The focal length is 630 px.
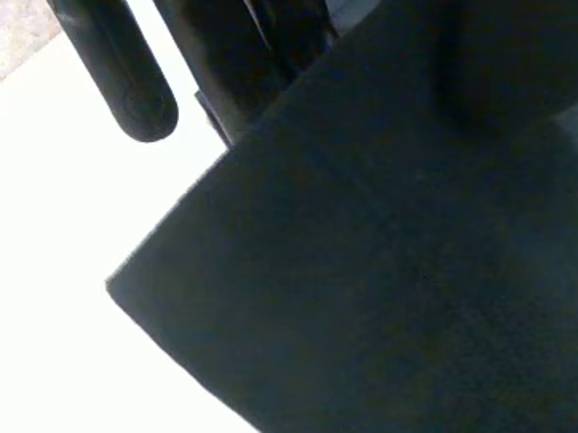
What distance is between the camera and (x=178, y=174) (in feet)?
1.195

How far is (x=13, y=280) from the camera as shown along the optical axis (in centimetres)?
37.6

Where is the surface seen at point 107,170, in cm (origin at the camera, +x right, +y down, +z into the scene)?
(-11.5, -3.0, 40.9)

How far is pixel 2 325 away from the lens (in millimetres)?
352

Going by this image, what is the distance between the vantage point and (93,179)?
1.343 ft

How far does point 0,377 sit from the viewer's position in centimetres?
32.2

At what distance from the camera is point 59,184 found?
0.429 meters

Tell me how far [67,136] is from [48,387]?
0.228 m

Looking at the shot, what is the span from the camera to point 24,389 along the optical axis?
30.8 cm

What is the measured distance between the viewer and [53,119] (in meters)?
0.514

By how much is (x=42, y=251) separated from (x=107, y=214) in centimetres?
4.6

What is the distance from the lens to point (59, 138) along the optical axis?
48.3 centimetres

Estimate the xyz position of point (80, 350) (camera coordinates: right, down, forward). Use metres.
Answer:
(-0.097, 0.062, 0.306)

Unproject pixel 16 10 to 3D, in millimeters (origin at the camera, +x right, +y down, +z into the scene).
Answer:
(-275, -209, 644)
